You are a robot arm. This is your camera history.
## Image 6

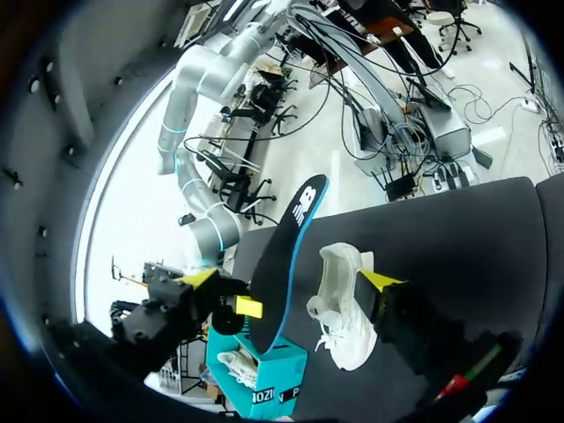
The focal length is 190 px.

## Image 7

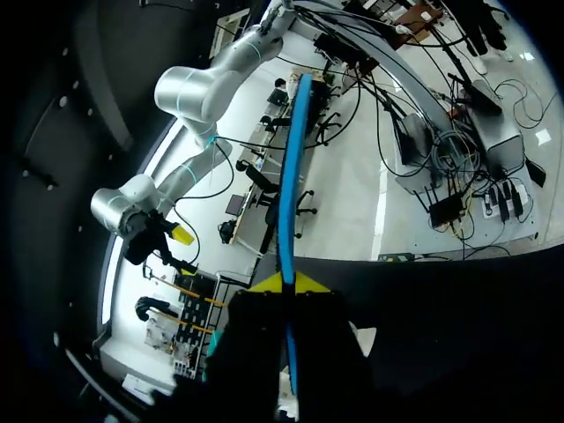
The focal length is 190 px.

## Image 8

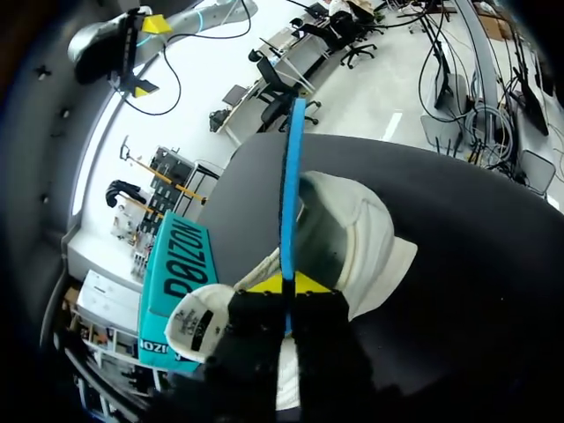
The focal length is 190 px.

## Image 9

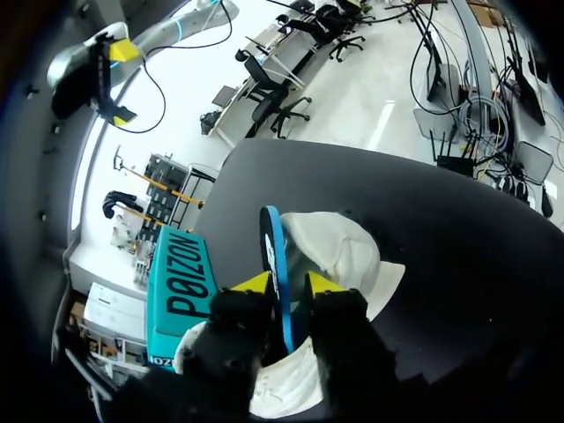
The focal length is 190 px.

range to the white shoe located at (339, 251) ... 10.9 centimeters.
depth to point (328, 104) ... 180.4 centimeters.
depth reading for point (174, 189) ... 239.1 centimeters.
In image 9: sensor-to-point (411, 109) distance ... 97.8 centimeters.
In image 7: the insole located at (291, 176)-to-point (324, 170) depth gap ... 250.2 centimeters.
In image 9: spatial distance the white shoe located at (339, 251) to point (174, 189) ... 285.0 centimeters.
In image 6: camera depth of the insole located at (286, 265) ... 21.0 centimeters.
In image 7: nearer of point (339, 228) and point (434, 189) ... Point (434, 189).
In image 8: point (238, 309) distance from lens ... 7.1 centimeters.
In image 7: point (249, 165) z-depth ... 236.4 centimeters.
